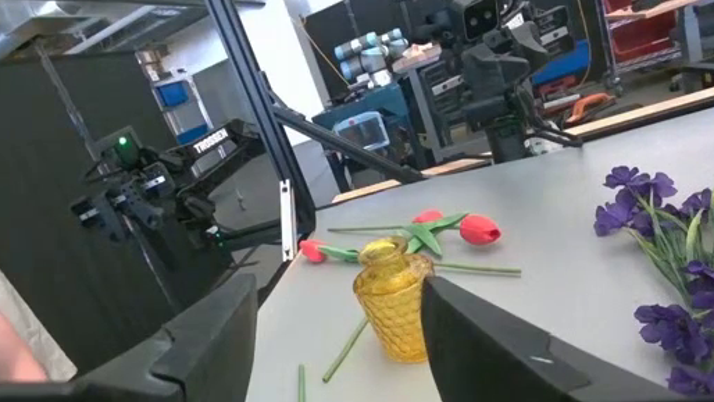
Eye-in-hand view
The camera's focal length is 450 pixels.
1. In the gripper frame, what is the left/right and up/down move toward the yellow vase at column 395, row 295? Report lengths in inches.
Right 2.6 in, then down 5.3 in
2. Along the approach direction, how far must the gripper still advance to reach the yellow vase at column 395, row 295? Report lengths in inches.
8.7 in
